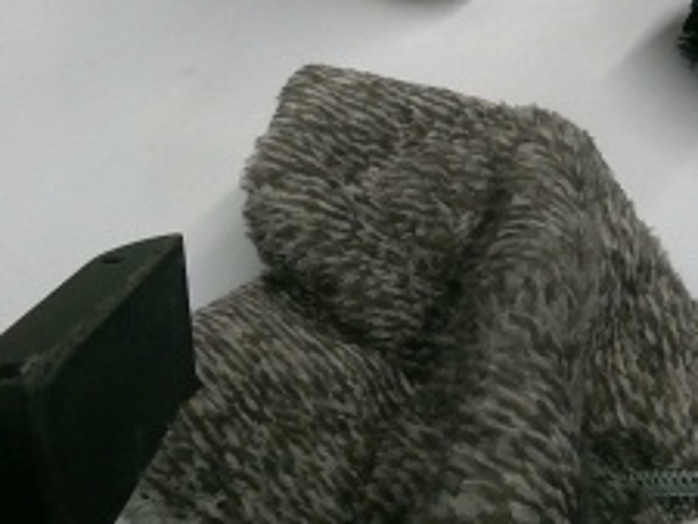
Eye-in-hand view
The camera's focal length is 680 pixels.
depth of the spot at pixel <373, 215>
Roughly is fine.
About 15 cm.

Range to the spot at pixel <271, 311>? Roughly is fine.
I'd say 15 cm.

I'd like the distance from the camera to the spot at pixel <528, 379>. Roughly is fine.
Roughly 10 cm from the viewpoint.

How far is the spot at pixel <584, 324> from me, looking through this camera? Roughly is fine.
Looks like 11 cm.

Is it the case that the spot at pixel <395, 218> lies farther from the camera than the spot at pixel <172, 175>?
No.

